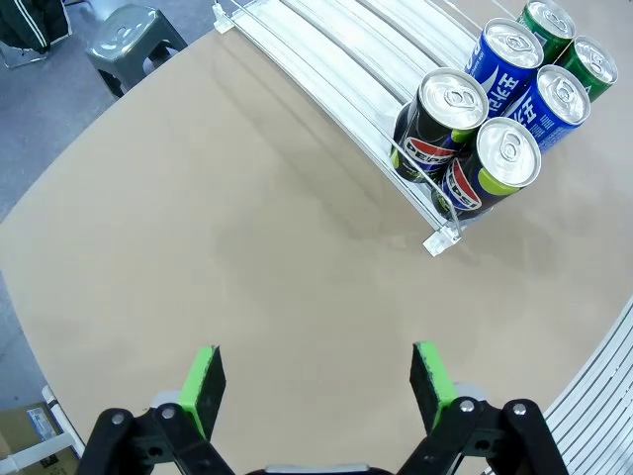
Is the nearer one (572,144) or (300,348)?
(300,348)

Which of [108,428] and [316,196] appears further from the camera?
[316,196]

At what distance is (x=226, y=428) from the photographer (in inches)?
12.03

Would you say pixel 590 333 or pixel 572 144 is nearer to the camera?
pixel 590 333

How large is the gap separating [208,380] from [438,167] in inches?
9.55

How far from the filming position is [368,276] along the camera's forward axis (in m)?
0.328

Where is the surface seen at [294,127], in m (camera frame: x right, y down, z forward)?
(-0.025, -0.116, 0.355)

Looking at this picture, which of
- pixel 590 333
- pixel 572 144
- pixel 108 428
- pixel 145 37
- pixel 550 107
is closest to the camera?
pixel 108 428

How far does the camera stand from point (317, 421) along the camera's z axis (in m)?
0.306

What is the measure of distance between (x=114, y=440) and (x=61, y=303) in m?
0.346

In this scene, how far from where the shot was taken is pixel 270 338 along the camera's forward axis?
32.0 cm

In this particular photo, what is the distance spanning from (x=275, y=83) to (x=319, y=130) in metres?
0.078

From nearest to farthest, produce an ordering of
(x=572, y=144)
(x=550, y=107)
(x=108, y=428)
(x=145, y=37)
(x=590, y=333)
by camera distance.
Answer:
(x=108, y=428)
(x=550, y=107)
(x=590, y=333)
(x=572, y=144)
(x=145, y=37)

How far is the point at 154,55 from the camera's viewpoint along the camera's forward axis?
49.57 inches

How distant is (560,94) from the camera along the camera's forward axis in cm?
20.3

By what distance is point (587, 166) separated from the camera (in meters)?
0.339

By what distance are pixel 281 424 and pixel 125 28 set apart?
50.84 inches

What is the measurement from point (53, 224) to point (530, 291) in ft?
1.788

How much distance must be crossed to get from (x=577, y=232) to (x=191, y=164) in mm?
432

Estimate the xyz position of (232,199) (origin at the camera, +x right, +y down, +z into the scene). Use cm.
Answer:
(-8.4, -4.0, 34.4)

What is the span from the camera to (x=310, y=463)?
0.298 metres

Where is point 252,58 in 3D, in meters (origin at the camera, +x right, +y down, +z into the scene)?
(-0.076, -0.210, 0.371)

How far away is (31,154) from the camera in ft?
4.424
